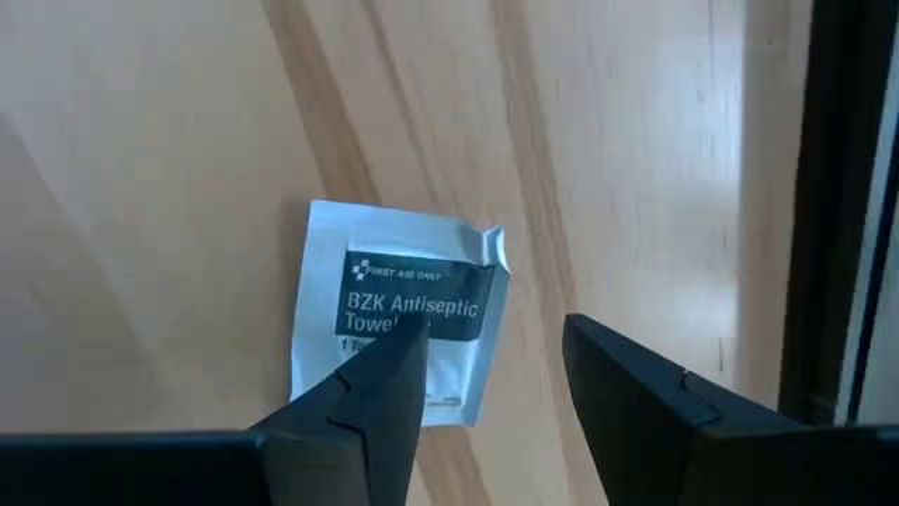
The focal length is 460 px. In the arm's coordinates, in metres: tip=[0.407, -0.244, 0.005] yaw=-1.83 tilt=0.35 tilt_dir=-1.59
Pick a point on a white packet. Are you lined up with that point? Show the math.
White packet: pixel (395, 262)
Where the gripper would land: (500, 330)
Gap right in the image ≈ -0.026 m
Gap up in the image ≈ 0.021 m
Image right, in the arm's axes = (cos(yaw), sin(yaw)) = (cos(-1.83), sin(-1.83)) = (-0.256, -0.967)
Image up, in the arm's axes = (-sin(yaw), cos(yaw)) = (0.967, -0.256)
Move = gap right × image right + gap up × image up = -0.026 × (-0.256, -0.967) + 0.021 × (0.967, -0.256) = (0.027, 0.020) m
Target = tip + move = (0.407, -0.244) + (0.027, 0.020) = (0.434, -0.224) m
Length of the move = √(0.027² + 0.020²) = 0.034 m
Lined up (within 0.02 m)? 0.034 ≥ 0.02, so no
